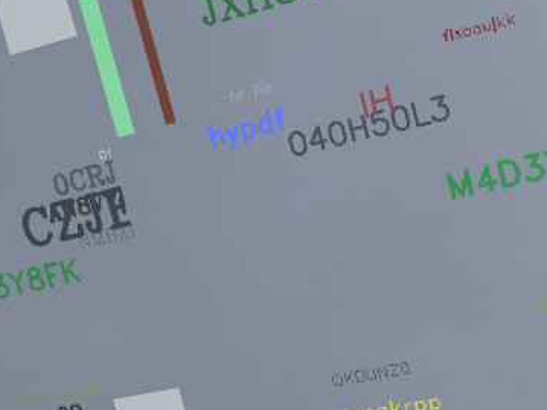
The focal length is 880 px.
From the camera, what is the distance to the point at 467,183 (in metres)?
0.127

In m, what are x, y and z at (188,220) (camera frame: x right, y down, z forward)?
(-0.013, 0.002, 0.139)

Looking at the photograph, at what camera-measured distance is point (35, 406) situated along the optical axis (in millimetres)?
152

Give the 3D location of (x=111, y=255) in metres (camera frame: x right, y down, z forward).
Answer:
(-0.026, 0.008, 0.143)

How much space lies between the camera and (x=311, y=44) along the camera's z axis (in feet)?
0.423

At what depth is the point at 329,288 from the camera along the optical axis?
0.444 ft

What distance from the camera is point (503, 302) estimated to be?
0.129 meters

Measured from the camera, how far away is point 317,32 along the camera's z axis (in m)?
0.128

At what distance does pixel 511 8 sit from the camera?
121 mm

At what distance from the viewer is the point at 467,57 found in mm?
124
